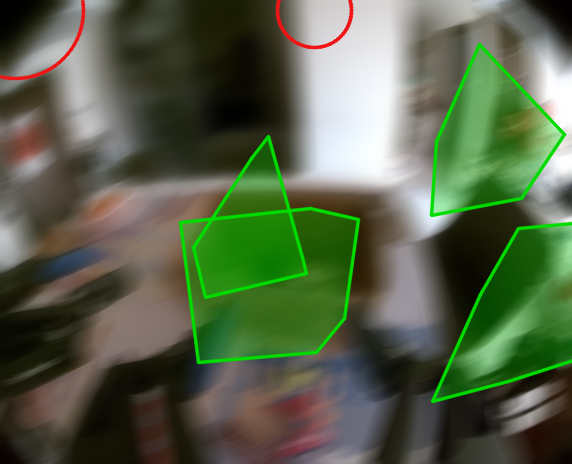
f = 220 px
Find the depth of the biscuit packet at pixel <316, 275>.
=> Estimated at 30.4 cm.
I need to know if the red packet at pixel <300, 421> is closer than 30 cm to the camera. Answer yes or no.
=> Yes.
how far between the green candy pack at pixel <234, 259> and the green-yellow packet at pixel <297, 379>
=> About 21.7 cm, straight-line.
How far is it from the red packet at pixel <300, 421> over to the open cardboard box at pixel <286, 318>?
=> Looks like 13.4 cm.
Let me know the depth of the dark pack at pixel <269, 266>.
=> Close to 35.8 cm.
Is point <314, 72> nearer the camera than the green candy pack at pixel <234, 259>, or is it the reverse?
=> It looks like the green candy pack at pixel <234, 259> is nearer.
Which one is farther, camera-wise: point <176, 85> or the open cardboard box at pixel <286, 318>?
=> Point <176, 85> is further away.
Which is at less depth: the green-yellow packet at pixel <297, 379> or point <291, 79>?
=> The closer one is the green-yellow packet at pixel <297, 379>.
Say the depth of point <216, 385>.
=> 24.6 cm.
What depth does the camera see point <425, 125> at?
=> Point <425, 125> sits about 246.2 cm away.
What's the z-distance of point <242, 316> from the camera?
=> Estimated at 25.0 cm.
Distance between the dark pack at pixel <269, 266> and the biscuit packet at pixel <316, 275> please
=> Around 8.9 cm, point to point.
